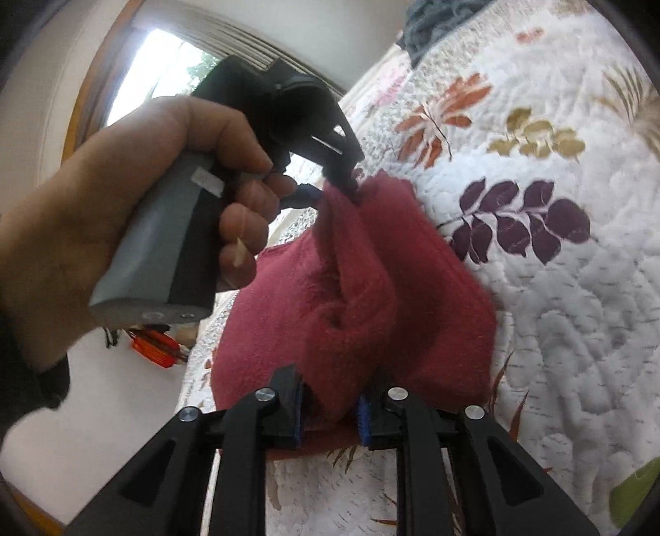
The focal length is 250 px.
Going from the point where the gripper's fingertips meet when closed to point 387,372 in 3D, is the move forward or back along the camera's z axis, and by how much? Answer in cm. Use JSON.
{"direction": "back", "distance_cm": 3.6}

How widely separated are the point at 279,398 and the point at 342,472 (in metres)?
0.077

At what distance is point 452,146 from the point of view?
16.4cm

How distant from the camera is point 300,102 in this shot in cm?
12.1

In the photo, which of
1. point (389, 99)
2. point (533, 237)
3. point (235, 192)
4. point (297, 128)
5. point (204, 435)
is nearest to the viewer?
point (204, 435)

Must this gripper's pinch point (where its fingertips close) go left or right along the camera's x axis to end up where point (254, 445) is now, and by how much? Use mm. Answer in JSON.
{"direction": "left", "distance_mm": 21}

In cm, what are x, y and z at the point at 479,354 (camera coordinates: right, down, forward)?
(5.9, 3.0, 8.6)

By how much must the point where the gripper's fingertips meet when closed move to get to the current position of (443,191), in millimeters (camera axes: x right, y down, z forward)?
(75, -97, 25)

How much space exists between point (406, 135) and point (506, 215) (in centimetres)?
21.0

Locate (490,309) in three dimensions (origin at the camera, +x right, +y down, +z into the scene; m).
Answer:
(0.067, 0.012, 0.091)

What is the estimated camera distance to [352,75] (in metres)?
1.241

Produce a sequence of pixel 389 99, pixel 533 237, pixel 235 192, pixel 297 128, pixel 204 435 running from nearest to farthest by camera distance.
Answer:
pixel 204 435 → pixel 533 237 → pixel 235 192 → pixel 297 128 → pixel 389 99

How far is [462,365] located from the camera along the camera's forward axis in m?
0.087

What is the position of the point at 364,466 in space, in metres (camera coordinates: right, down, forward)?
(0.017, 0.096, 0.105)

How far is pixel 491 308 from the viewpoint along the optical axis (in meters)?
0.092

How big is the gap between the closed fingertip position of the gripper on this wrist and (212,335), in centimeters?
64.1

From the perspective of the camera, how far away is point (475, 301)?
97 mm

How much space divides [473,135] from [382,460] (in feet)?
0.703

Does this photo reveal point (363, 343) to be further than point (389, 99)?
No

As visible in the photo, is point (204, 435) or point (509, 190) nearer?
point (204, 435)

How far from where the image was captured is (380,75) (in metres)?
0.686

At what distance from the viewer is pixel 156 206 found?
0.231 feet

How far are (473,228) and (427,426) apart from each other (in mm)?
102

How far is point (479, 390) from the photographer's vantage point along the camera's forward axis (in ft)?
0.260

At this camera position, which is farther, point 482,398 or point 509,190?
point 509,190

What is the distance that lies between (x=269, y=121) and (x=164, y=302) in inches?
4.32

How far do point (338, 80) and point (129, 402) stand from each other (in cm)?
283.9
